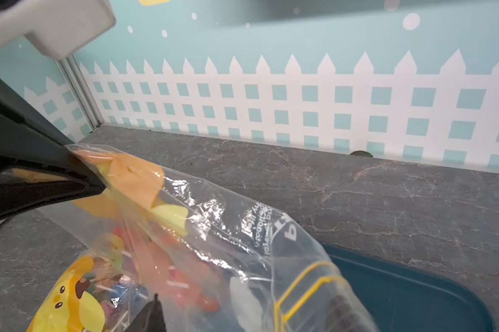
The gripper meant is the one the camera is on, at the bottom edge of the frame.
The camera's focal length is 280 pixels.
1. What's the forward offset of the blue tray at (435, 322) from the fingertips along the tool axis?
~0.125 m
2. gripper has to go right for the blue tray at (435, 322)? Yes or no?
yes
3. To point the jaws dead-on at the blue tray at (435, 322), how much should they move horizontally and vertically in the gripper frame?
right: 0.192 m and down: 0.174 m
